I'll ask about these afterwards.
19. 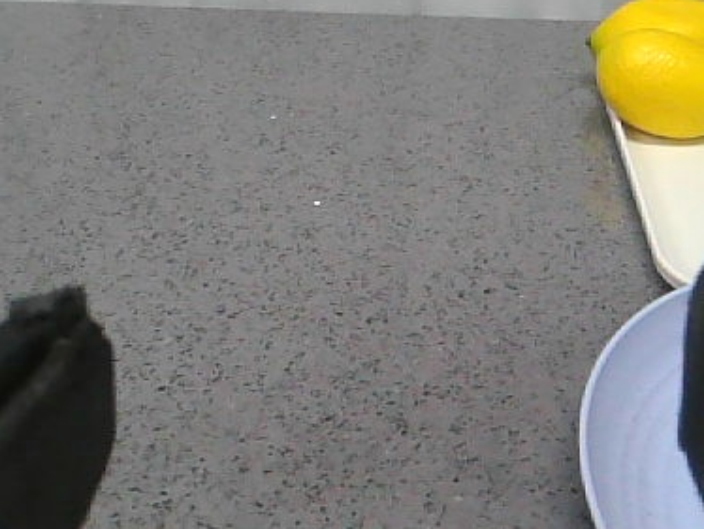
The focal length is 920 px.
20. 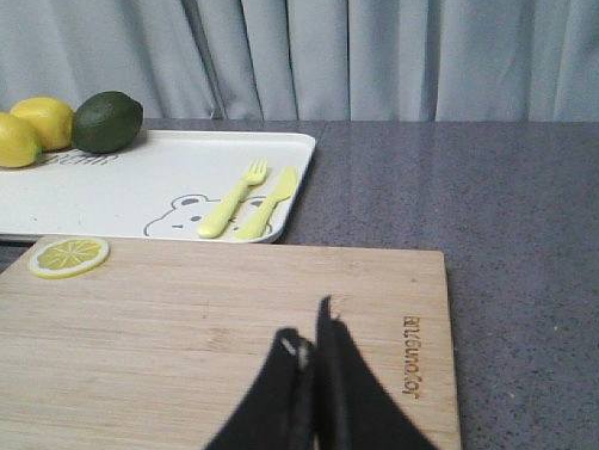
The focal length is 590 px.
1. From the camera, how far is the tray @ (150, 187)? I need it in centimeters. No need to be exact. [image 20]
Approx. 60 centimeters
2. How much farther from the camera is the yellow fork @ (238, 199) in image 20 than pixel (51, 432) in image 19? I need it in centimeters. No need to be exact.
47 centimeters
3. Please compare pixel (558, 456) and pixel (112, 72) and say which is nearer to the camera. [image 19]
Pixel (558, 456)
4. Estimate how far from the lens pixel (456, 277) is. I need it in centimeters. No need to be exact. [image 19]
Approx. 43 centimeters
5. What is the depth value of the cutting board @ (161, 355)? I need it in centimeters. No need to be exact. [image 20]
Approx. 36 centimeters
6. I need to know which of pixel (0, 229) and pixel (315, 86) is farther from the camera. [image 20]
Pixel (315, 86)
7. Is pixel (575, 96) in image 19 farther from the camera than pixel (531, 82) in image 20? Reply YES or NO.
NO
